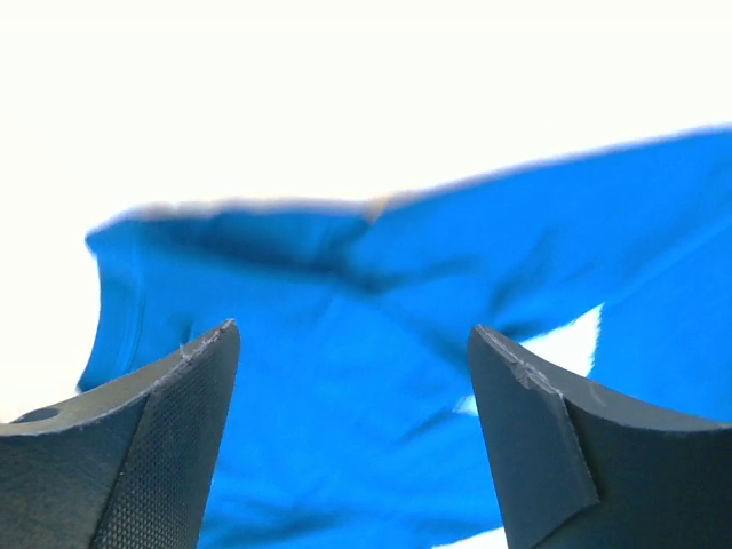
the blue t-shirt seen at 344,297 depth from viewpoint = 30.3 centimetres.
the point at 192,402-the point at 478,100 closer to camera = The point at 192,402.
farther object (the point at 400,291 | the point at 181,357) = The point at 400,291.
estimated depth of the point at 318,378 = 31.6 centimetres.
depth at the point at 681,50 = 28.9 centimetres.
lens-to-point at 713,261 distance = 32.7 centimetres.
